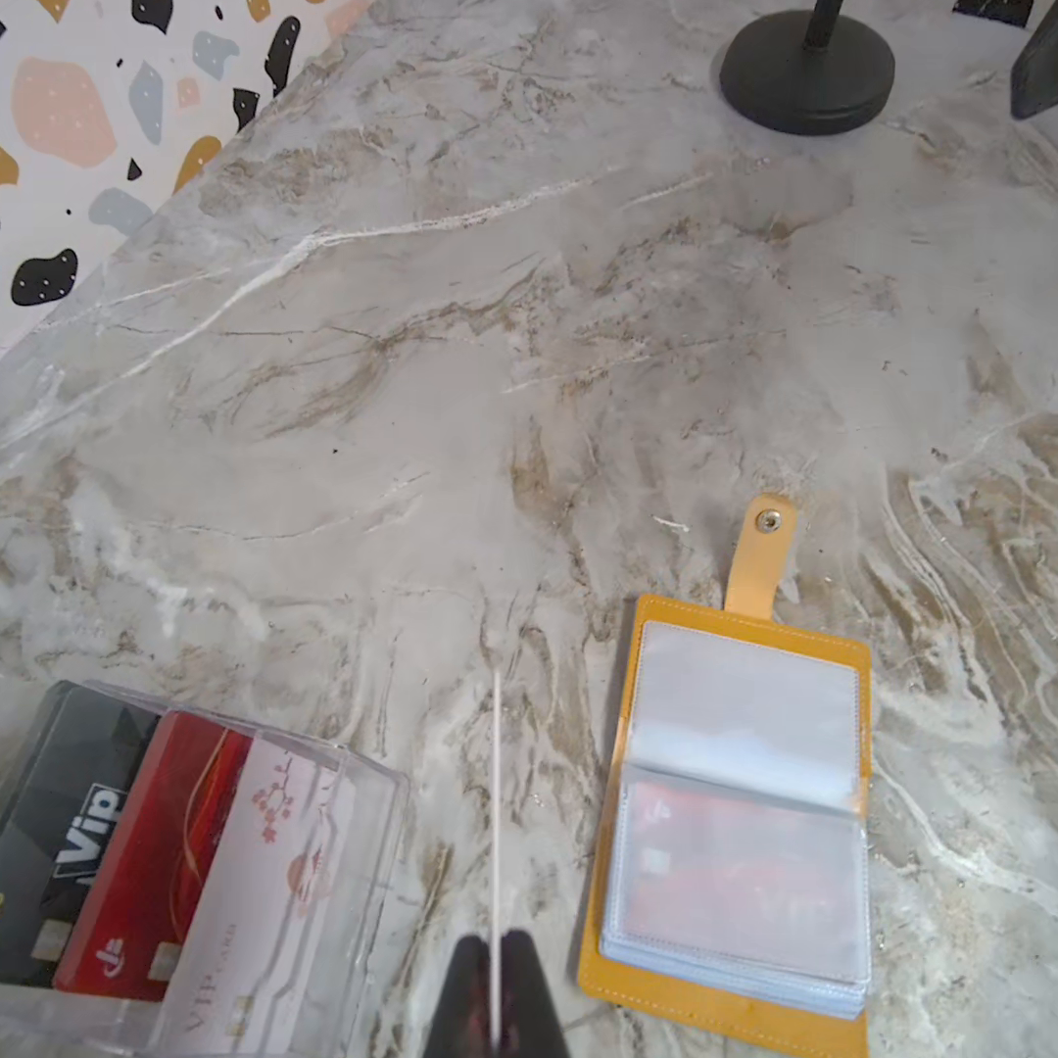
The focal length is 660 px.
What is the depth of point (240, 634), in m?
0.317
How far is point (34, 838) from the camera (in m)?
0.220
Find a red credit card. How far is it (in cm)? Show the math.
Pixel: (141, 899)
Edges: (110, 846), (203, 880)
Span in the image = √((203 − 110)² + (880 − 846)²) = 99 px
Real span ≈ 3.3 cm
Depth = focal length × real span ÷ span in the image = 660 × 3.3 ÷ 99 = 22.0 cm
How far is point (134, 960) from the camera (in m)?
0.218
